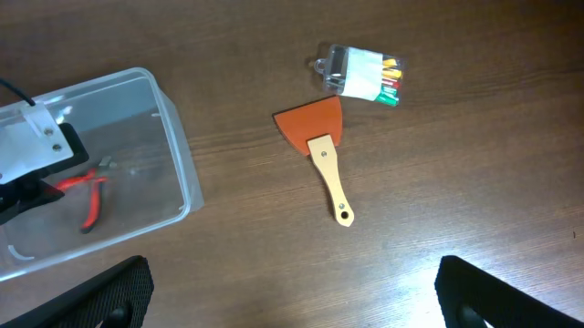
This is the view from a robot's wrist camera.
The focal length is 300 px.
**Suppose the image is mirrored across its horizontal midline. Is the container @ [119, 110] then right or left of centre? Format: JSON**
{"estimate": "left"}

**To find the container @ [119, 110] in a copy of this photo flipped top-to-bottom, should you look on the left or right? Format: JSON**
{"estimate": "left"}

